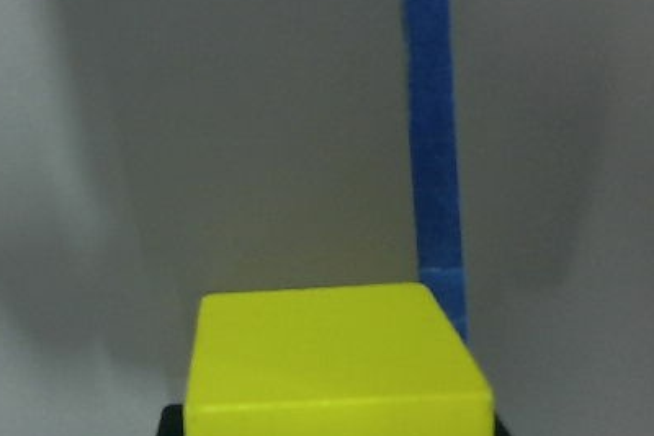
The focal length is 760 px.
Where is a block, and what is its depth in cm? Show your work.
Pixel: (339, 404)
Edge pixels: (185, 423), (492, 423)
Span in the image = 492 - 185 = 307 px
True span ≈ 5.0 cm
Distance from the camera = focal length · true span / span in the image = 760 · 5.0 / 307 = 12.4 cm
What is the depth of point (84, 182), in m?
0.162
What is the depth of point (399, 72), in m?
0.159
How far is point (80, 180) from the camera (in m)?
0.161
